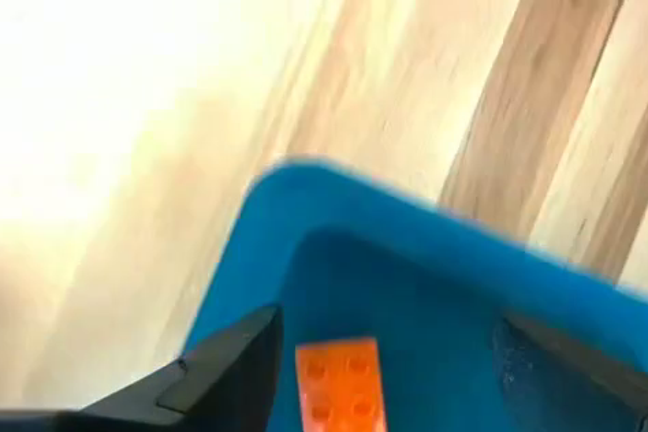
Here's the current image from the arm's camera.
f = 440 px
the depth at the orange two-by-four block @ (336,364)?
Roughly 165 millimeters
Tell me which way, left or right, the TCP should go for the orange two-by-four block @ (336,364).
Left
How far above or below the gripper's pointing line does the orange two-by-four block @ (336,364) sit in the in-hand camera?
41 millimeters down
